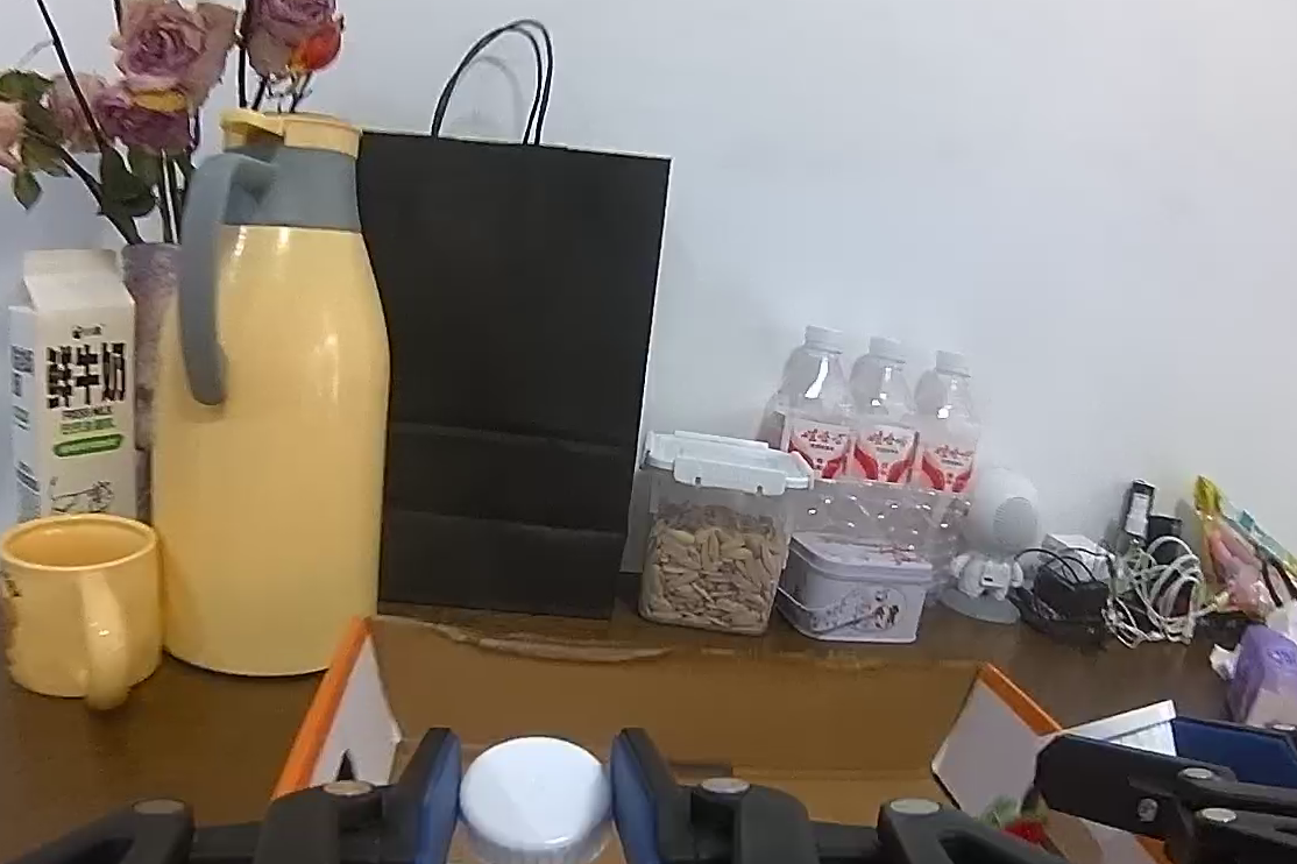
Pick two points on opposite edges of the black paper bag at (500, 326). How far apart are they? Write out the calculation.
Real span ≈ 32.9 cm
Edge pixels: (477, 607), (516, 144)
Span in the image = √((516 − 477)² + (607 − 144)²) = 465 px
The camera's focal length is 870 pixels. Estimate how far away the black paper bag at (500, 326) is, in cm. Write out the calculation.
Distance = focal length × real span ÷ span in the image = 870 × 32.9 ÷ 465 = 61.6 cm
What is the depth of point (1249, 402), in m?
0.74
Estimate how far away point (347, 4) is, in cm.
59.8
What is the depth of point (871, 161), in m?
0.66
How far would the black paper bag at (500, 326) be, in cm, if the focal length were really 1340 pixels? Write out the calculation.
Distance = focal length × real span ÷ span in the image = 1340 × 32.9 ÷ 465 = 94.8 cm
